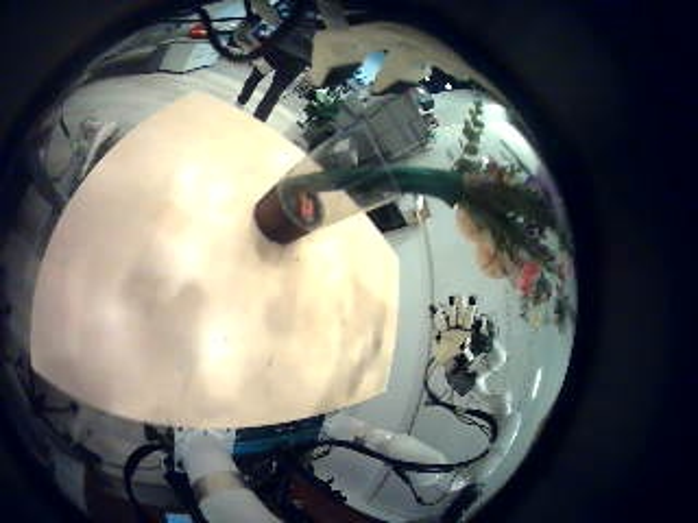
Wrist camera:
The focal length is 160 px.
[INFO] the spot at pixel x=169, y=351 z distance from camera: 20.9 centimetres
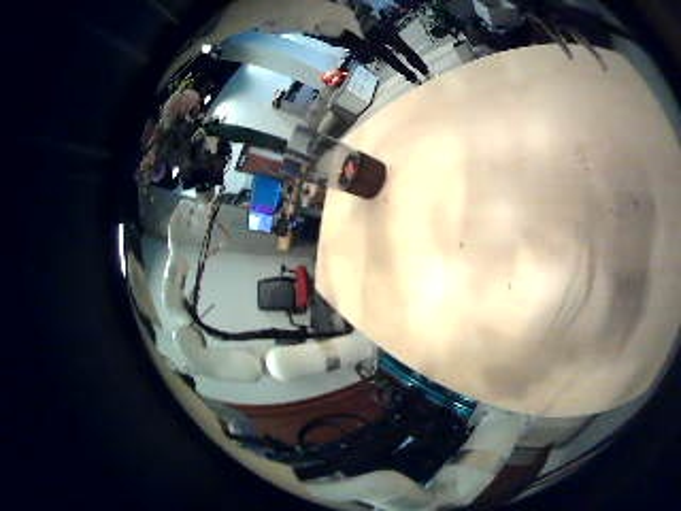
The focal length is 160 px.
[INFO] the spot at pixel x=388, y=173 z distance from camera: 41.3 centimetres
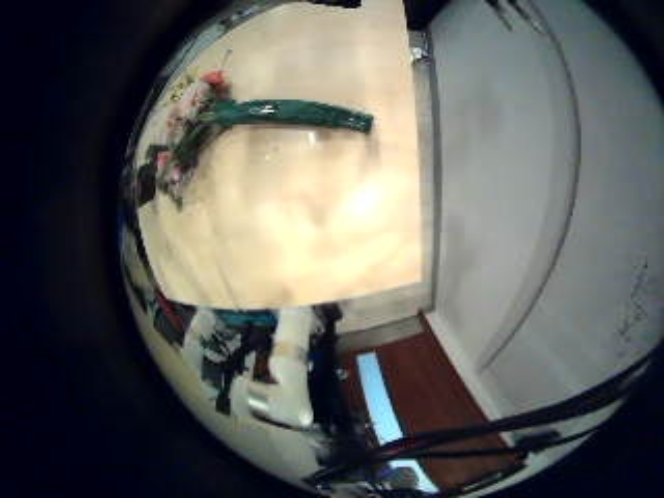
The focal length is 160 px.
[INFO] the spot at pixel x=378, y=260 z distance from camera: 33.5 centimetres
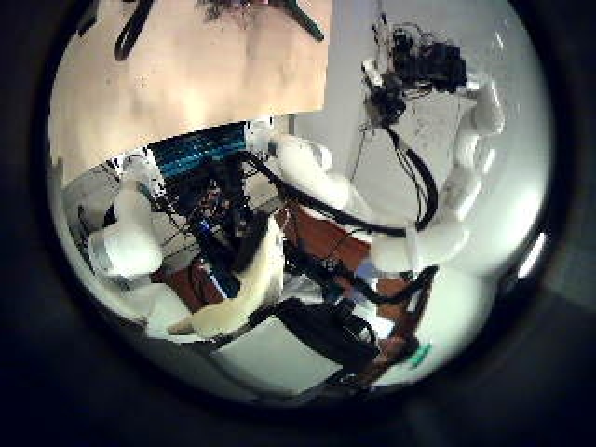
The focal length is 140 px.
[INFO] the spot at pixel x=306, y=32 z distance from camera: 49.0 centimetres
